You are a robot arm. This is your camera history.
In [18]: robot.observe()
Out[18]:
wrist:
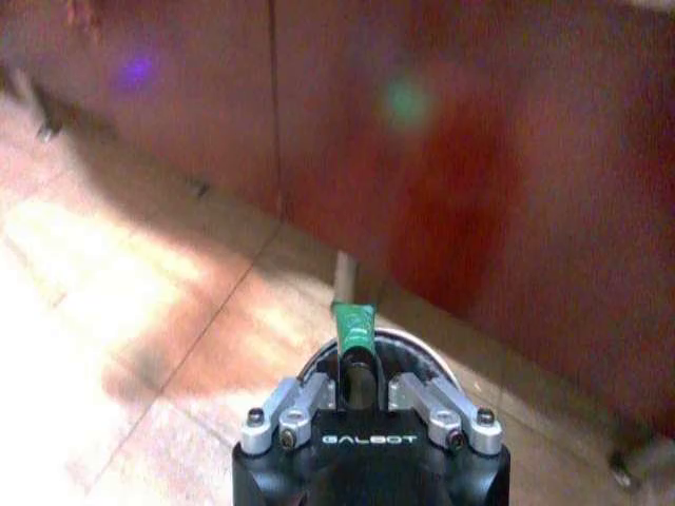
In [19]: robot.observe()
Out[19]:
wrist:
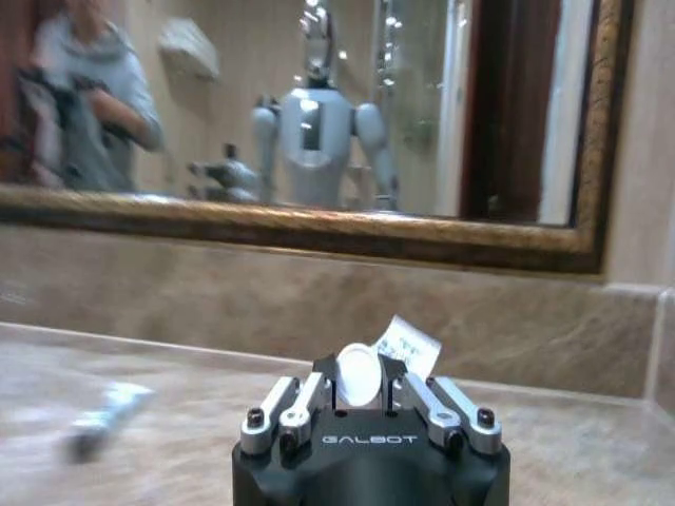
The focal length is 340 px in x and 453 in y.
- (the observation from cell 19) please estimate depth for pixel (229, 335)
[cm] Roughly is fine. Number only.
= 54
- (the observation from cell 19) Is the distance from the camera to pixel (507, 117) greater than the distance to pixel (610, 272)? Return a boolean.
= true
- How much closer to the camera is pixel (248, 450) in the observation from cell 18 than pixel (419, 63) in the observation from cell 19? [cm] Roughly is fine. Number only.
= 205
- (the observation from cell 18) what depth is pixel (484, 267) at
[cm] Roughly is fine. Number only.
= 49
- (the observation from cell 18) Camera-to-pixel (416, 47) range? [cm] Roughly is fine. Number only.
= 40
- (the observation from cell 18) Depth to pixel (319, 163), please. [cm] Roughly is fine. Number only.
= 54
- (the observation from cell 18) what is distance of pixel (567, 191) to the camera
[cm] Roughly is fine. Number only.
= 39
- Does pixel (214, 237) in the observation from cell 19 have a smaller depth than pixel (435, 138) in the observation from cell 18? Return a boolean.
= false
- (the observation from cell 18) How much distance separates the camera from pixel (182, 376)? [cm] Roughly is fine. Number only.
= 65
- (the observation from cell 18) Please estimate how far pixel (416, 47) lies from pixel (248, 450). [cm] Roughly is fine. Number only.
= 38
